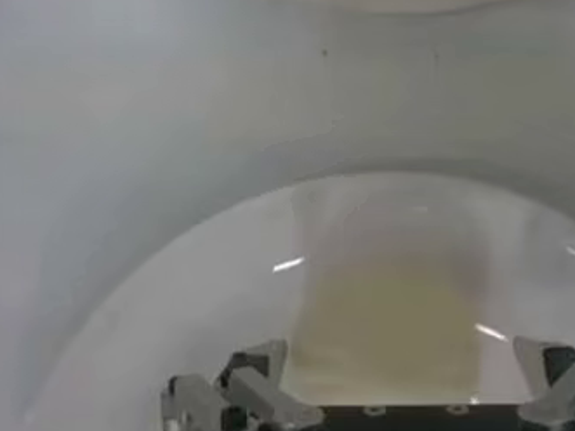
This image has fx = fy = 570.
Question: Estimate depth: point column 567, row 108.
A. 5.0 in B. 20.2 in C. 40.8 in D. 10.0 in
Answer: D

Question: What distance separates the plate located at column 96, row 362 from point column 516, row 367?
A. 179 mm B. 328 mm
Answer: A

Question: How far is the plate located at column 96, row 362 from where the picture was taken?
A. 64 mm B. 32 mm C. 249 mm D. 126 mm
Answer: C

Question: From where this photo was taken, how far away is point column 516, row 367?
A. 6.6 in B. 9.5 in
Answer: B

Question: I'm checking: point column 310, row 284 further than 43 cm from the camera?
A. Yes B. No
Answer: B

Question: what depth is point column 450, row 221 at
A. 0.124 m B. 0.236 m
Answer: B

